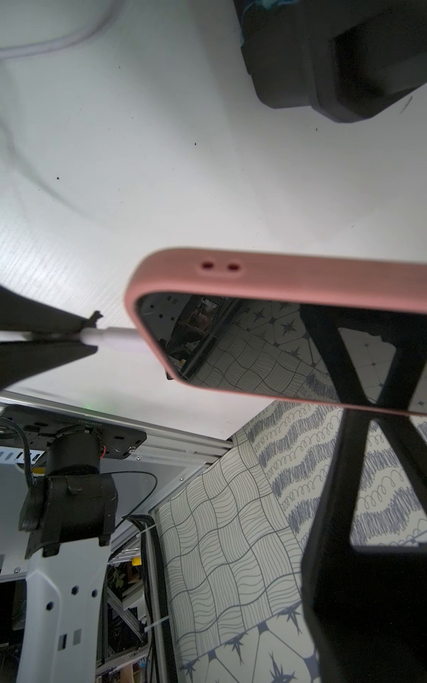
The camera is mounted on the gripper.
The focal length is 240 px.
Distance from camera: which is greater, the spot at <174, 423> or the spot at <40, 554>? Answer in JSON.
{"value": "spot at <174, 423>"}
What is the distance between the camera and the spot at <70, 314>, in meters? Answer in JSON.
{"value_m": 0.079}
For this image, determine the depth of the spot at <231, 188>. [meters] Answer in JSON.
{"value_m": 0.228}
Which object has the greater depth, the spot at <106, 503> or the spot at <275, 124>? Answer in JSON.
{"value": "spot at <106, 503>"}
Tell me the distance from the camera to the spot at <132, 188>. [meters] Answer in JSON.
{"value_m": 0.202}
